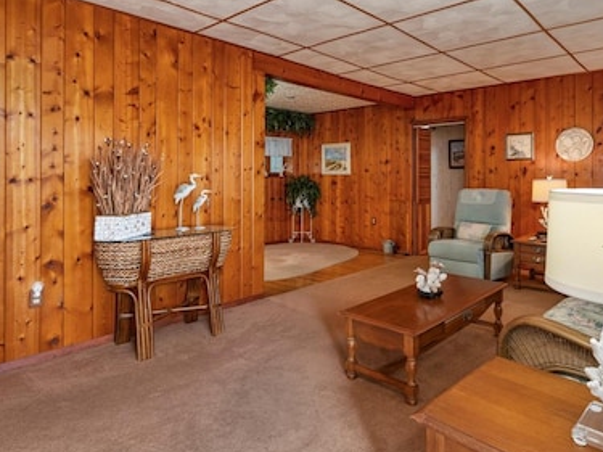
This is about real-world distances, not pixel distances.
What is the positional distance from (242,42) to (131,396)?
2872 mm

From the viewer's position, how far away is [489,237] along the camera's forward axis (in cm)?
435

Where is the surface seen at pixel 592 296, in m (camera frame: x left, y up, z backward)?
(-0.65, -0.15, -0.89)

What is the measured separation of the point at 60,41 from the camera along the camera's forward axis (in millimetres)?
2824

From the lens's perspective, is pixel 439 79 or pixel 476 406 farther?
pixel 439 79

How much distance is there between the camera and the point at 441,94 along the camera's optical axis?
5.63 metres

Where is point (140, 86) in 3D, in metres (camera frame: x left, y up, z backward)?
(1.24, 1.11, -3.23)

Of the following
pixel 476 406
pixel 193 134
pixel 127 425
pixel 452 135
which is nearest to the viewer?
pixel 476 406

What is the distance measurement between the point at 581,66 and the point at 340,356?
13.2ft

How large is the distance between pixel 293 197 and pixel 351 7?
16.5 feet

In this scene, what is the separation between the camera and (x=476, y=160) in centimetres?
538

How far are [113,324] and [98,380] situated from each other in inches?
26.8

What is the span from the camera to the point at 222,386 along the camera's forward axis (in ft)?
8.17

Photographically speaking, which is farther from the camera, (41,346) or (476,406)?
(41,346)

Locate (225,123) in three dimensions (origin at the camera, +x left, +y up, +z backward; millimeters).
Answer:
(676, 966, -3786)

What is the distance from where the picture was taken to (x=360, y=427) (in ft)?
6.69

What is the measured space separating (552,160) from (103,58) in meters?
4.81

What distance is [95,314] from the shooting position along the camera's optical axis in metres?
3.17

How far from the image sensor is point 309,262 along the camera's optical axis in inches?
231

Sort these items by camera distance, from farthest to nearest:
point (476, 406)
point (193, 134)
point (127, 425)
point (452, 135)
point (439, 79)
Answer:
point (452, 135), point (439, 79), point (193, 134), point (127, 425), point (476, 406)

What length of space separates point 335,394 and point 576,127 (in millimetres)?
4261

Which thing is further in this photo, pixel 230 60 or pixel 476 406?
pixel 230 60

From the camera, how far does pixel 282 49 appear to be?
380cm
